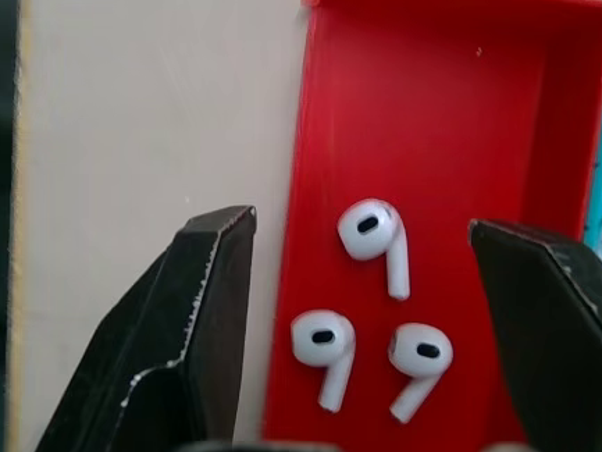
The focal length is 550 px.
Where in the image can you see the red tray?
[445, 71]
